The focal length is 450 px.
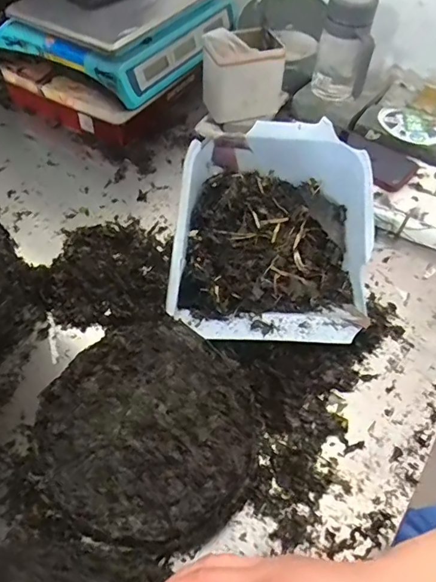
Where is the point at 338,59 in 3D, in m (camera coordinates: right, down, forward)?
(0.228, -0.440, 0.865)

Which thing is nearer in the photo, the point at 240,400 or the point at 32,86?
the point at 240,400

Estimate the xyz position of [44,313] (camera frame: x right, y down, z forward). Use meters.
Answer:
(-0.224, 0.028, 0.579)

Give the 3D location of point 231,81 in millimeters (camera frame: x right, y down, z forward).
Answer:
(21, -341, 738)

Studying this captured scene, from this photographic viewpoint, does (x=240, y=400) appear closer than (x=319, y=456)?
Yes

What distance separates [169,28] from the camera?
0.765 metres

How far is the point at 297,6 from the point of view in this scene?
100.7 cm

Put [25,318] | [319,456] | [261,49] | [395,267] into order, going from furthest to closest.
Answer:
[261,49] > [395,267] > [25,318] > [319,456]

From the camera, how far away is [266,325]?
1.798ft

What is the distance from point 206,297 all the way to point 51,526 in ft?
0.957

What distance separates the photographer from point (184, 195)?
0.585m

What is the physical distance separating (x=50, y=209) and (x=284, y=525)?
55.4 centimetres

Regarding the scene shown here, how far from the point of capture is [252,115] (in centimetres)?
80.5

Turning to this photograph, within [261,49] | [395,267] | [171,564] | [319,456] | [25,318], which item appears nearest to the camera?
[171,564]

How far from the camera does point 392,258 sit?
0.683m

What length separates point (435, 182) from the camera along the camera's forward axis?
30.12 inches

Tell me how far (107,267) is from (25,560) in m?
0.392

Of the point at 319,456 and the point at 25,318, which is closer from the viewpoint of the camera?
the point at 319,456

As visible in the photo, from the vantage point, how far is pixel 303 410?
1.684 feet

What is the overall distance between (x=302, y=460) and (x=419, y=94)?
827 mm

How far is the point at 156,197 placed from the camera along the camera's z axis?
2.413ft

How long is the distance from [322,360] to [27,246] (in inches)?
17.48

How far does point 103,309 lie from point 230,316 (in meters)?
0.168
